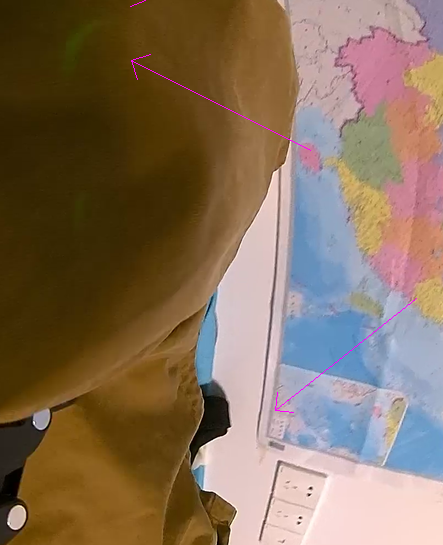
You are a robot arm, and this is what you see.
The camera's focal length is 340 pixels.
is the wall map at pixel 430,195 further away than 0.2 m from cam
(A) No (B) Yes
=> (B)
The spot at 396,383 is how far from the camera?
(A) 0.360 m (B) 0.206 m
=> (A)
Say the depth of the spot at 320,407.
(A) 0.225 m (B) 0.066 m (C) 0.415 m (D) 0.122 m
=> (C)
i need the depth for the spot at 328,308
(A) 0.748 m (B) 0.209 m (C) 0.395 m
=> (C)
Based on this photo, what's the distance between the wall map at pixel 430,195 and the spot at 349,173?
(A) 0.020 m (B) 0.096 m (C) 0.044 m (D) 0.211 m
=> (B)
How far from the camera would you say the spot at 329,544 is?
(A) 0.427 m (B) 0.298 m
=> (A)
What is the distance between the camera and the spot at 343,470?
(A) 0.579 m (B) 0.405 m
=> (B)
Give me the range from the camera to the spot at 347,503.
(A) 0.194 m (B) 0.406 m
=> (B)
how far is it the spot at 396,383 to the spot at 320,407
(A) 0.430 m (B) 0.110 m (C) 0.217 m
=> (B)
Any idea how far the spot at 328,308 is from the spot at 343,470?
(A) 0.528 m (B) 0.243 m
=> (B)
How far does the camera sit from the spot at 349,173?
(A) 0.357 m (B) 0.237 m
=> (A)
